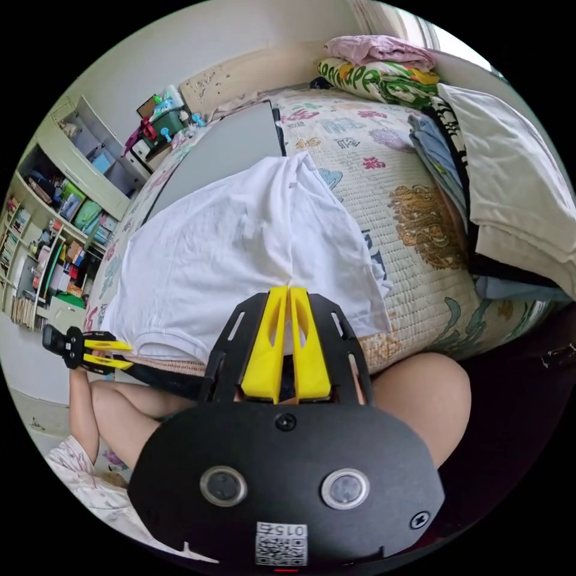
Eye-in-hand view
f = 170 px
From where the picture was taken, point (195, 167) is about 54.5 centimeters away.
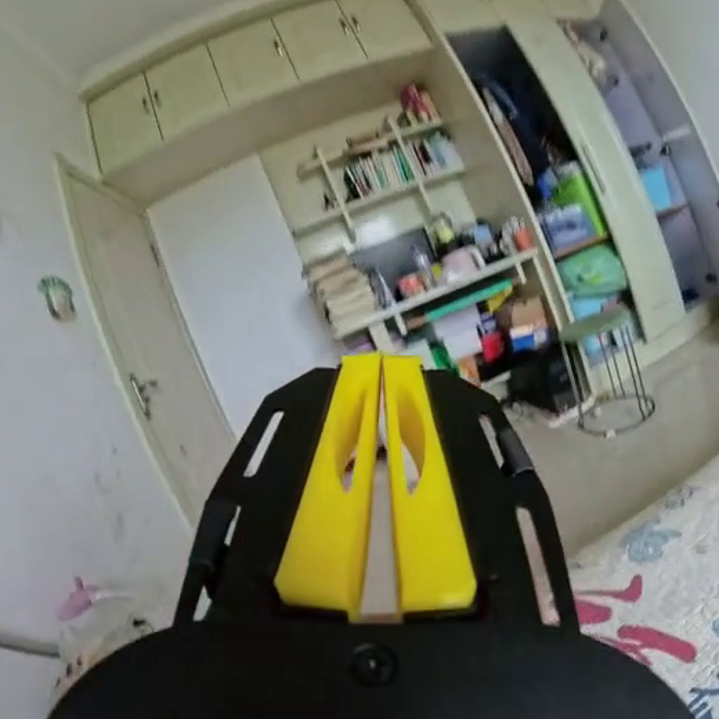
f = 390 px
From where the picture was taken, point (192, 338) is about 322.0 centimeters away.
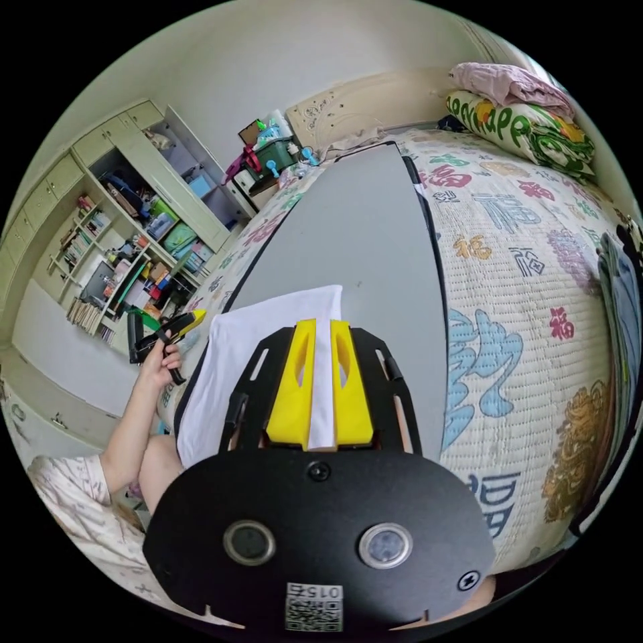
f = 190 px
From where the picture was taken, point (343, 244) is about 47.7 centimeters away.
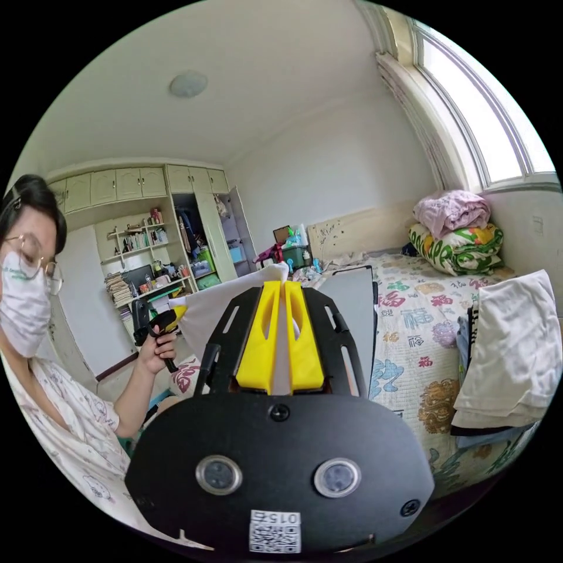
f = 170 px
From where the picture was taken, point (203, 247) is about 336.0 centimeters away.
